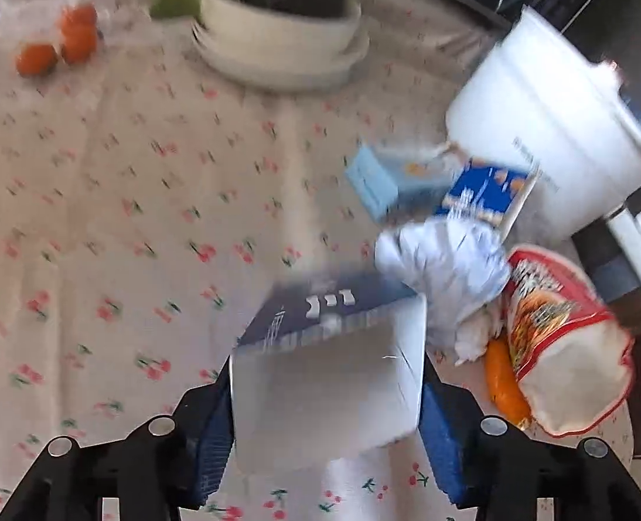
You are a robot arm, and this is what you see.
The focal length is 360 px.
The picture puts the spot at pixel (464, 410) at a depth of 3.2 inches.
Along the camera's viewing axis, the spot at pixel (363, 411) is 3.9 inches out.
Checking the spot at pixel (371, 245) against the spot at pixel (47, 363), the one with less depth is the spot at pixel (47, 363).
